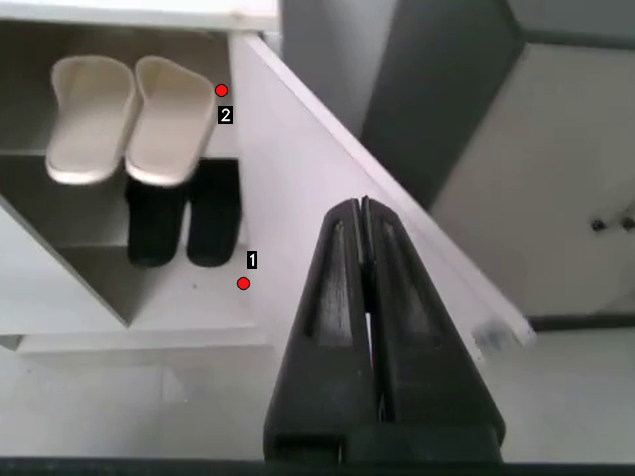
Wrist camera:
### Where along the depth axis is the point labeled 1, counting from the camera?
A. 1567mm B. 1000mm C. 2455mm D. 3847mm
B

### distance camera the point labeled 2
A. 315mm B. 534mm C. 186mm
B

